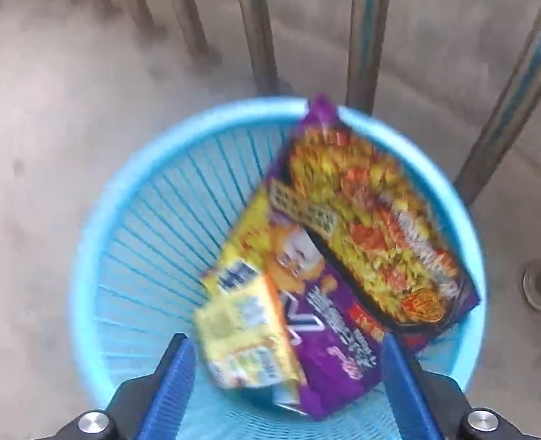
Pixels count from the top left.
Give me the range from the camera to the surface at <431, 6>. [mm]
419 millimeters
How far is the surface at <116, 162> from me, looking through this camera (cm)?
56.6 centimeters
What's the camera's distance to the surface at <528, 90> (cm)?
28.0 centimeters
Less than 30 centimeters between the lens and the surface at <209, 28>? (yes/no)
No
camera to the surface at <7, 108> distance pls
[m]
0.664 meters
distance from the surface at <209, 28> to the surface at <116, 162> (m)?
0.298 meters
